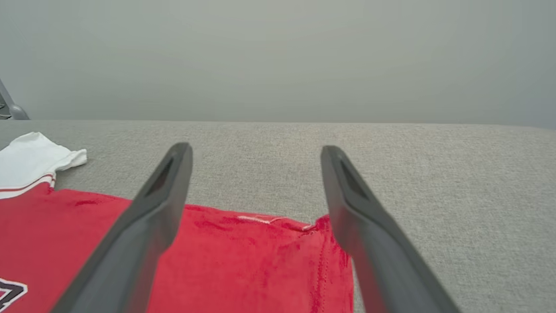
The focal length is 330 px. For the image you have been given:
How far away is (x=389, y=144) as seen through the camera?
0.371 m

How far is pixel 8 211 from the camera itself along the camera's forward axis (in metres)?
0.290

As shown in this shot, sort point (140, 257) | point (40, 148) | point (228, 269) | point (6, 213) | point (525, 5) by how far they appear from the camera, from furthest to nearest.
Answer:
1. point (525, 5)
2. point (40, 148)
3. point (6, 213)
4. point (228, 269)
5. point (140, 257)

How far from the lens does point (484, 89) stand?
1.773 feet

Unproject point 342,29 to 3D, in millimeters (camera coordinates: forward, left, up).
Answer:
(508, -102, 200)

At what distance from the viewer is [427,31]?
493 millimetres

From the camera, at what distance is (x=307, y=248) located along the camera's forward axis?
0.249 metres

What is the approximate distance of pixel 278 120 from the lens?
64.2 centimetres

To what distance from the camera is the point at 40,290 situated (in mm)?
230

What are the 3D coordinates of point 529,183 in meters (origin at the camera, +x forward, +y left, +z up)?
(0.314, -0.225, -0.023)

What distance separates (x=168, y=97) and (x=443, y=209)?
1.772 ft

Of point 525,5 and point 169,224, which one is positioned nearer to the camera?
point 169,224

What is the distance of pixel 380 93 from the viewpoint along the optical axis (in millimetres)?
571

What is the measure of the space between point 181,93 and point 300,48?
0.258 meters

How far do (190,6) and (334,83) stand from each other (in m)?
0.281

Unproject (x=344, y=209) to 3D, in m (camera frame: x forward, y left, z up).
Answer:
(0.089, -0.017, -0.014)

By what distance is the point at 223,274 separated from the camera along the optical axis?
0.238 m

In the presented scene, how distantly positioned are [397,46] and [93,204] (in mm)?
474

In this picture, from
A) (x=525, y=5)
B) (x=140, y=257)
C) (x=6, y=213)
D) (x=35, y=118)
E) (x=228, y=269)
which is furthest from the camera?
(x=35, y=118)

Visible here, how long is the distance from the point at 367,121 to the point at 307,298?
440 mm

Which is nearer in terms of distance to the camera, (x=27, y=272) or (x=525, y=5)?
(x=27, y=272)

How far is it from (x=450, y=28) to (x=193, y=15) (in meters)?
0.404

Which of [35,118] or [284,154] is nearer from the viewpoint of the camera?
[284,154]
